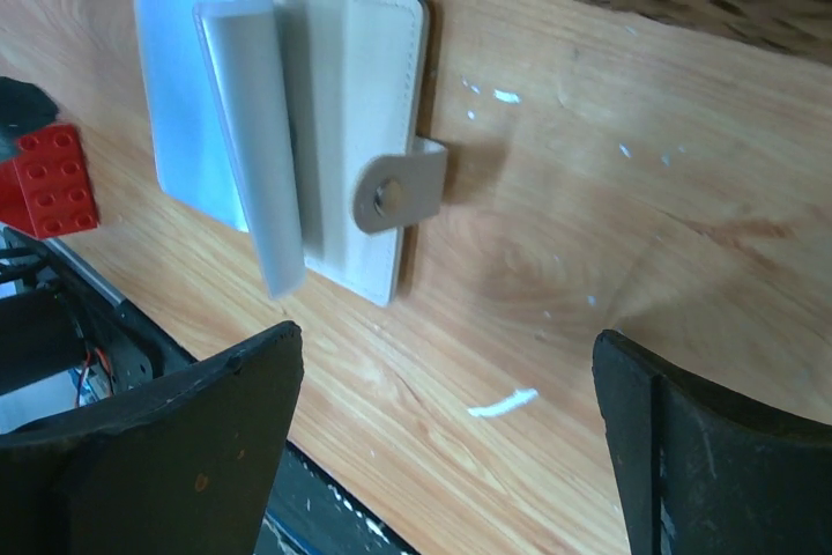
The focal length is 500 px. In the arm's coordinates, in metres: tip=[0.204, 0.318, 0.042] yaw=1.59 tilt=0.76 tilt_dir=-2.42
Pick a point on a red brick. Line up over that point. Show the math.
Red brick: at (51, 179)
Where the gripper would land: (492, 304)
Error right in the picture ≈ -0.281 m
Error up in the picture ≈ 0.028 m
Picture right, in the arm's axes = (cos(yaw), sin(yaw)) = (cos(1.59), sin(1.59)) = (-0.019, 1.000)
Picture up, in the arm's axes = (-sin(yaw), cos(yaw)) = (-1.000, -0.019)
Move = error right × picture right + error up × picture up = -0.281 × (-0.019, 1.000) + 0.028 × (-1.000, -0.019) = (-0.023, -0.282) m
Target = tip + move = (0.204, 0.318) + (-0.023, -0.282) = (0.181, 0.036) m
Distance to move = √((-0.023)² + (-0.282)²) = 0.283 m
Lined up before moving (within 0.02 m)? 0.283 ≥ 0.02, so no
